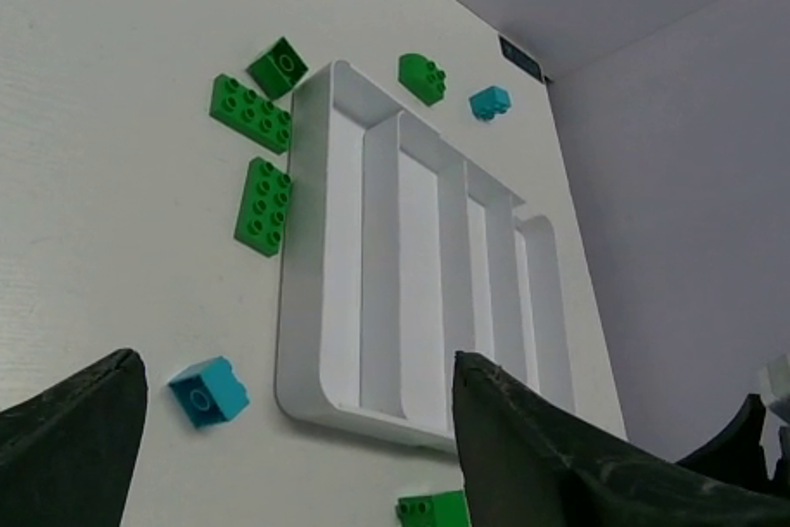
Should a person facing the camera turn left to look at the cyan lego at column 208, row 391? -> no
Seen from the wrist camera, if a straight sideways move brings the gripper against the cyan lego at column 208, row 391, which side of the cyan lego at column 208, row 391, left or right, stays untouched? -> left
